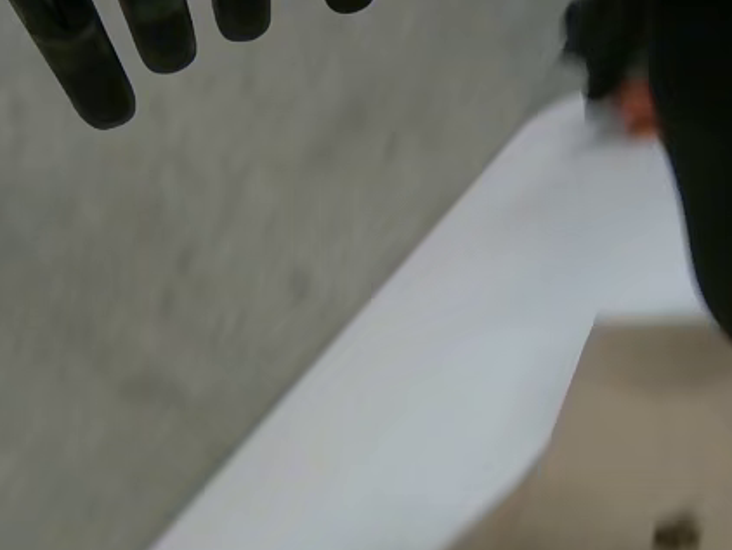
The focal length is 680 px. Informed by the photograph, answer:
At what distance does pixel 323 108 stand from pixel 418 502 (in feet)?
1.535

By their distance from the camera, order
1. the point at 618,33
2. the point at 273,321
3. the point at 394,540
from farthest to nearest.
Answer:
the point at 273,321 > the point at 618,33 > the point at 394,540

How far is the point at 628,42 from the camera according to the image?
1.851 ft

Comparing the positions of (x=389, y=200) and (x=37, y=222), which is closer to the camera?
(x=37, y=222)

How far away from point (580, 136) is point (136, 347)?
510 mm

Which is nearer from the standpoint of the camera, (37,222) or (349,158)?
(37,222)

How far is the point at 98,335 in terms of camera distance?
593 mm

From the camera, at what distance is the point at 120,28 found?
2.050ft

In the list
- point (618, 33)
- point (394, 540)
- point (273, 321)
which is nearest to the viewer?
point (394, 540)

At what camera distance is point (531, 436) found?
0.394 metres

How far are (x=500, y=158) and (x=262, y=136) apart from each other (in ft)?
1.061

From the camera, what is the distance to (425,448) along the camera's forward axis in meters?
0.453

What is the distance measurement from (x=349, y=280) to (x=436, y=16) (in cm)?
36.2

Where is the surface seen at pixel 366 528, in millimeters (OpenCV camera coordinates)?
(1, 159, 425)

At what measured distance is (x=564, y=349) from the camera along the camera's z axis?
1.453 feet

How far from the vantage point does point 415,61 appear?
0.825 m

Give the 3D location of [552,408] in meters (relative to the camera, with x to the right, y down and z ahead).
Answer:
(0.111, 0.080, 0.403)

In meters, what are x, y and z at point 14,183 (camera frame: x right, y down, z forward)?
(-0.292, -0.077, 0.567)

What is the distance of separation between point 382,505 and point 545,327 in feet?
0.545

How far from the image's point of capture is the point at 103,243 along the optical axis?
1.978 feet

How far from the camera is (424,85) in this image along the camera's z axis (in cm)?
82.9

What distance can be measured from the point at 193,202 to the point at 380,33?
31.6 cm

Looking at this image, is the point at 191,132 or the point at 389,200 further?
the point at 389,200
